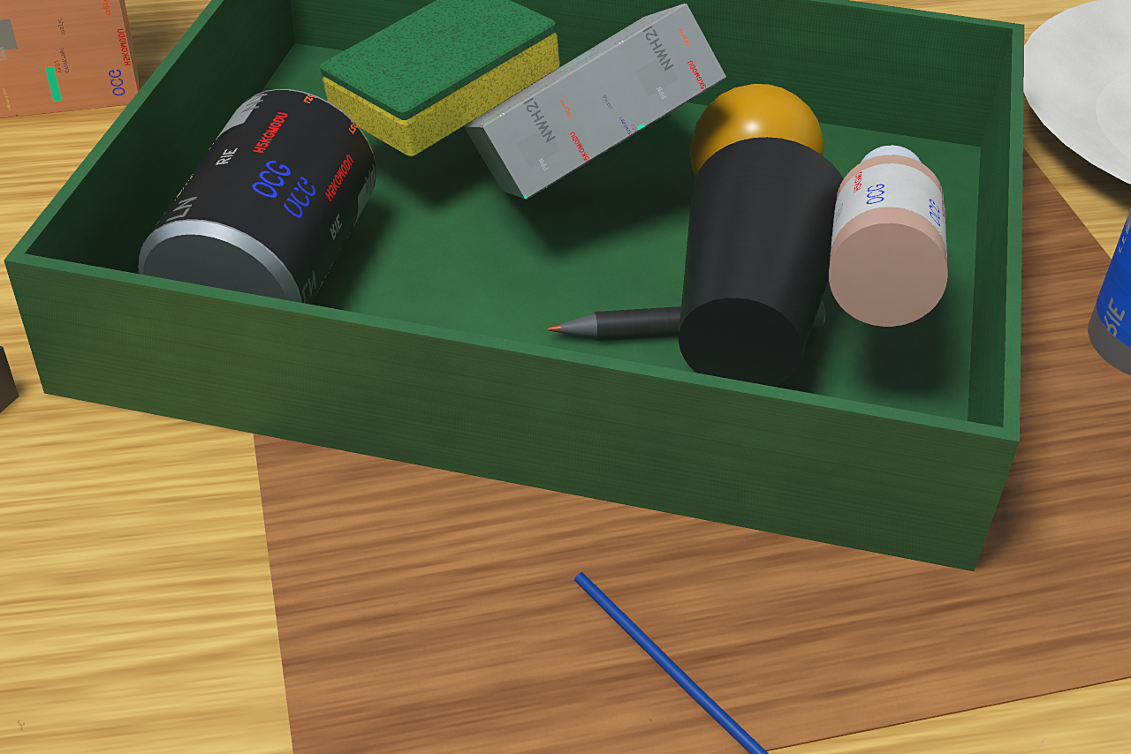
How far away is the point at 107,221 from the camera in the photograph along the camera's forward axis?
66.3 cm

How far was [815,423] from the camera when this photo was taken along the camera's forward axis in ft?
1.816

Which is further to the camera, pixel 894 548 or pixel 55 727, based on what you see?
pixel 894 548

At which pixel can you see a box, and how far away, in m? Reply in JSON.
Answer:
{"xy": [595, 101], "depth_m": 0.669}

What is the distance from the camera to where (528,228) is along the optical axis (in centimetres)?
73.4

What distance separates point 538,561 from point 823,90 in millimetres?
341

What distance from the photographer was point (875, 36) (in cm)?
76.5

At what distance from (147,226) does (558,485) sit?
246 mm

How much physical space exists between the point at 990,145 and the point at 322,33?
1.225 ft

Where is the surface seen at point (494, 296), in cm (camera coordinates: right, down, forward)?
(-3.3, -3.8, 69.6)

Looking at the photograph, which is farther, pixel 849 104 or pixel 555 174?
pixel 849 104

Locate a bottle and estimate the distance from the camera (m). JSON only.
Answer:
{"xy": [889, 239], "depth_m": 0.584}

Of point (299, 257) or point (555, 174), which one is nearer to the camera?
point (299, 257)

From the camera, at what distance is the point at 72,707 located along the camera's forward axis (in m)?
0.533

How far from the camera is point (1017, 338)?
0.577m

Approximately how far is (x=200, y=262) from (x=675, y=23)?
237 mm

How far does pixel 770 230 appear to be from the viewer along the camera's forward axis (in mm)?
625

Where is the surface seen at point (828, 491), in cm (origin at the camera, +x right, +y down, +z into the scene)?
(10.2, 4.5, 57.7)

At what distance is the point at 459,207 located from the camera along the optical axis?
74.4 centimetres
